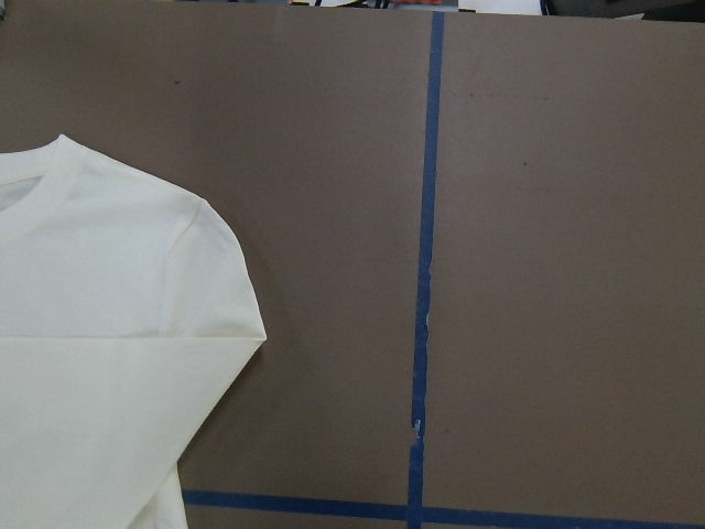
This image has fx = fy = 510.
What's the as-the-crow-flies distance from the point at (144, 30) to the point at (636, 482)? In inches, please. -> around 20.6 inches
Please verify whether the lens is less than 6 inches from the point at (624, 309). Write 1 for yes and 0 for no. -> 0
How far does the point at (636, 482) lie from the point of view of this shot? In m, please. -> around 0.353 metres
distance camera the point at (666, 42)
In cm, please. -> around 42.5 centimetres
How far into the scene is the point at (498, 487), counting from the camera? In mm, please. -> around 354 millimetres
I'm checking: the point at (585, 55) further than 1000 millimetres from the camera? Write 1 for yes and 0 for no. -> 0
